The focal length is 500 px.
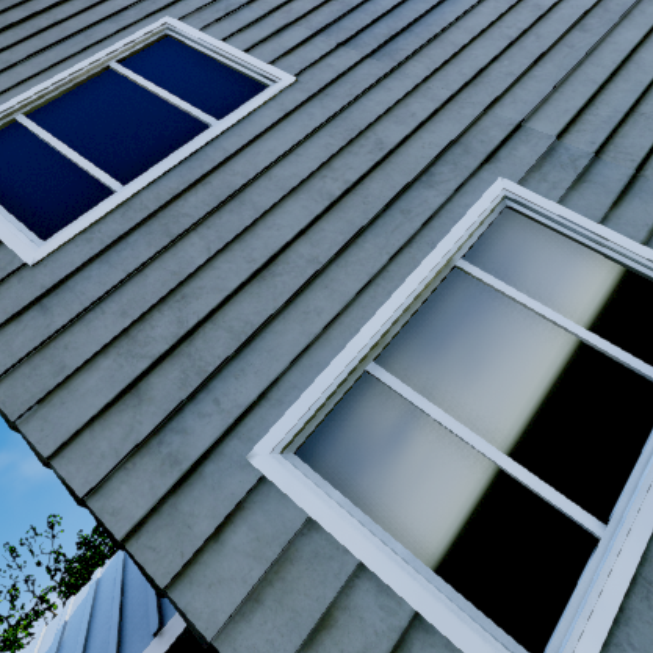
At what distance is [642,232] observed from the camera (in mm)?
2421

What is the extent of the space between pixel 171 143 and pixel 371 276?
1.70 meters

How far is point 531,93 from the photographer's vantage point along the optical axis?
121 inches

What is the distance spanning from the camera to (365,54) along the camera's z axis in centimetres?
345

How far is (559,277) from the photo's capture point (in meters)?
2.42

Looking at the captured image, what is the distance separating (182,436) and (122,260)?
1057mm

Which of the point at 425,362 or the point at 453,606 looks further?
the point at 425,362

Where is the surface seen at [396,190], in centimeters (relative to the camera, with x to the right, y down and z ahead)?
(41, -78, 276)

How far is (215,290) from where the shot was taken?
8.43 feet

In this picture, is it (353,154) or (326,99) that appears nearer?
(353,154)

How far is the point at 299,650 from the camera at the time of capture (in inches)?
70.7

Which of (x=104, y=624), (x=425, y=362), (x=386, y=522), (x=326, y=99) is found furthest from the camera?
(x=104, y=624)

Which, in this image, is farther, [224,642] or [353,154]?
[353,154]

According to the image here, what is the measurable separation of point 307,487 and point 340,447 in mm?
213

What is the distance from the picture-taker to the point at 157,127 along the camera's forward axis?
3.36m

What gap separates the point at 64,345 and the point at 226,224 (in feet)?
3.15

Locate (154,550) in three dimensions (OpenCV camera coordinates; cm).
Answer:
(-62, 82, 202)

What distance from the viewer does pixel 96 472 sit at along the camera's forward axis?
2189mm

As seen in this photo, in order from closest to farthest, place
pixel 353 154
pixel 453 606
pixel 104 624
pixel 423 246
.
1. pixel 453 606
2. pixel 423 246
3. pixel 353 154
4. pixel 104 624

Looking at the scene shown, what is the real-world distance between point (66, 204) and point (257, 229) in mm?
1190

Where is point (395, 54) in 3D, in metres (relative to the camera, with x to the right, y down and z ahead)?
(0.50, -1.96, 3.43)

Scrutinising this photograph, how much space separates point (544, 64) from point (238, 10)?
2428 mm

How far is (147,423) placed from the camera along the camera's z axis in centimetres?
226
